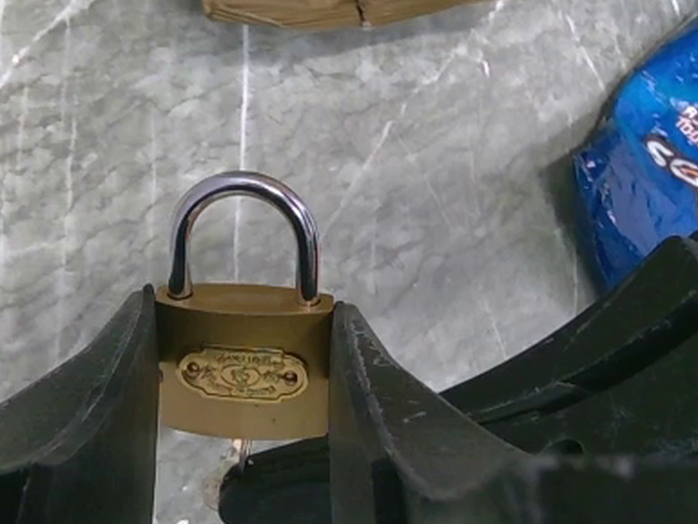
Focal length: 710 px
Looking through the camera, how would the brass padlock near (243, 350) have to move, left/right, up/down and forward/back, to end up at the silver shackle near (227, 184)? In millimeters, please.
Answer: left: 3, up: 33, back: 6
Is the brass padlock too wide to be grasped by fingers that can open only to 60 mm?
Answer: No
